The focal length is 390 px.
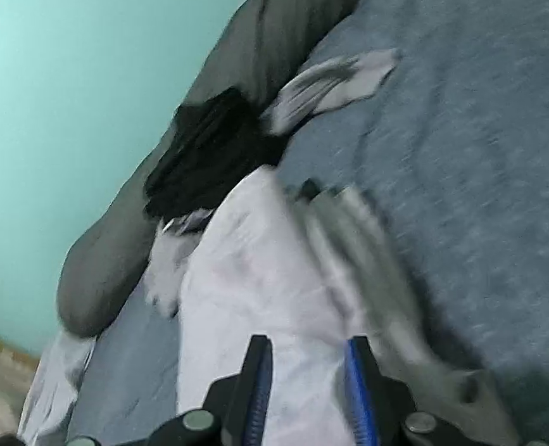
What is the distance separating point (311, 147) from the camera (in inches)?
20.65

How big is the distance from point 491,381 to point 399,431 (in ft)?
0.312

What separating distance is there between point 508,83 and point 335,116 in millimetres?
283

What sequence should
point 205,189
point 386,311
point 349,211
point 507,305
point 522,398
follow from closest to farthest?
point 522,398
point 507,305
point 386,311
point 349,211
point 205,189

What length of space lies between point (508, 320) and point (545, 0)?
0.287 metres

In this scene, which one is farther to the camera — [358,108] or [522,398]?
[358,108]

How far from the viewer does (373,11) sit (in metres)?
0.659

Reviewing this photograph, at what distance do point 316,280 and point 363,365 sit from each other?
140 millimetres

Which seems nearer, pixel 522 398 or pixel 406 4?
pixel 522 398

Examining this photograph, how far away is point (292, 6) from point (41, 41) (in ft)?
2.825

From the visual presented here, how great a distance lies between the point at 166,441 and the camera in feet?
0.231

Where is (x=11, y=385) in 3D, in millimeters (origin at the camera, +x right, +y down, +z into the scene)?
(-1444, 823, 1619)

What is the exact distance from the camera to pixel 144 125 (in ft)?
3.934

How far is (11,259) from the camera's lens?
57.38 inches

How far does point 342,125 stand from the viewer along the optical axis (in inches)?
18.59

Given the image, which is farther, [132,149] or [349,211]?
[132,149]

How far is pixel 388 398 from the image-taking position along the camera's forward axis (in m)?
0.085

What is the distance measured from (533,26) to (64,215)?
151.7cm

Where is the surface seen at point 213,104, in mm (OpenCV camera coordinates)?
(-113, -214, 682)

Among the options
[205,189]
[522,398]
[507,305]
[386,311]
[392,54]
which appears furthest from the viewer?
[205,189]

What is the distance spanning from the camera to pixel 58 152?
123.7 cm

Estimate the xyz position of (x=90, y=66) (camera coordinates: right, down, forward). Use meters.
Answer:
(-0.598, -0.511, 1.095)

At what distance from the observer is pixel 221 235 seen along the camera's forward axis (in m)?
0.347
